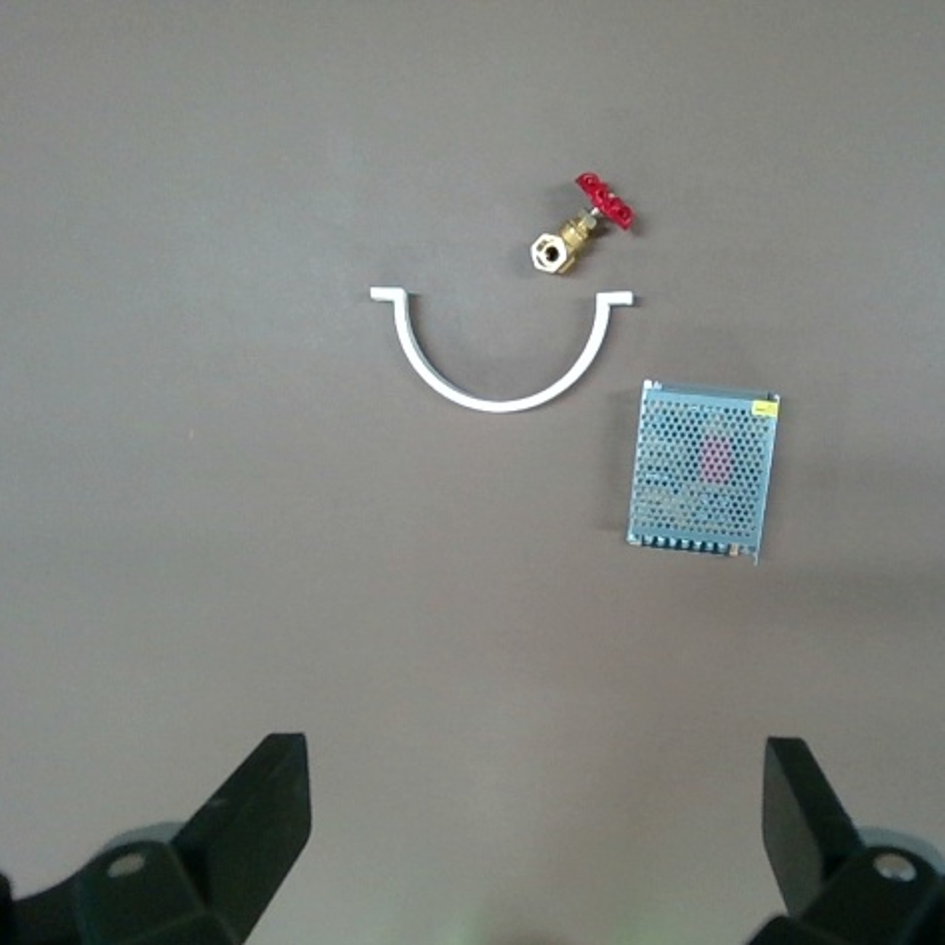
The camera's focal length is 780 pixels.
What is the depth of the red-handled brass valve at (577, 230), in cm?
55.0
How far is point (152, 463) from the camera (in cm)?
63.8
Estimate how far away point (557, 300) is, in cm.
59.8
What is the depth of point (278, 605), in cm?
65.2
